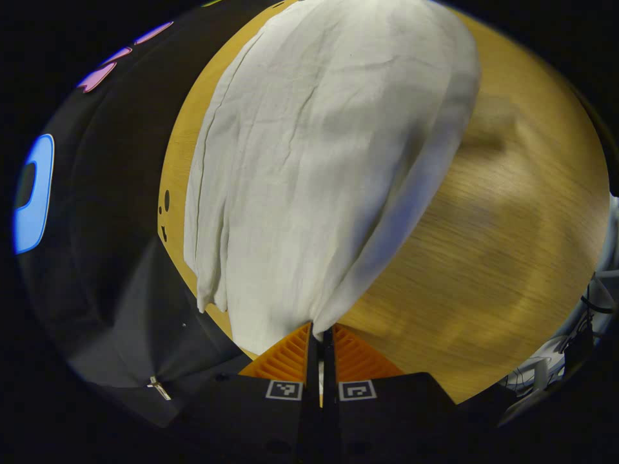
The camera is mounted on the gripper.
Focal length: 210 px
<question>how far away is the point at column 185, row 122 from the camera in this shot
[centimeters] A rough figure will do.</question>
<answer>34 centimeters.</answer>
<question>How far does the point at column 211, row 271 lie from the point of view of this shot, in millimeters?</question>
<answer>228 millimeters.</answer>
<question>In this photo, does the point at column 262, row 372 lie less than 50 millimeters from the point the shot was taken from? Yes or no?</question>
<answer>No.</answer>
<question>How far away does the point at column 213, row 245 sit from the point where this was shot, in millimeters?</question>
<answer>221 millimeters.</answer>
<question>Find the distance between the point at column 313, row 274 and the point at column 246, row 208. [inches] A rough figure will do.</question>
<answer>4 inches.</answer>
